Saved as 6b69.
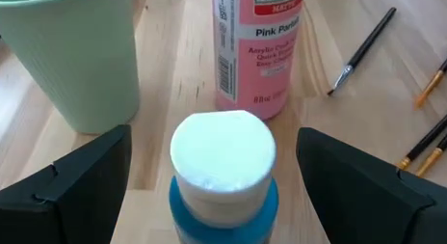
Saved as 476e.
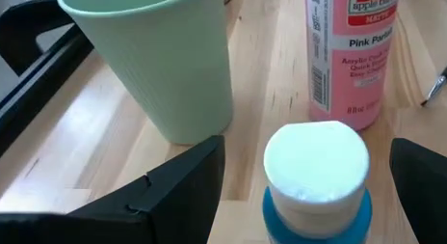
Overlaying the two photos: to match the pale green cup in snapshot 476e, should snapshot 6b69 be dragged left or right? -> right
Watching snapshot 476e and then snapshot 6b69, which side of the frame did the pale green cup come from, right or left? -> right
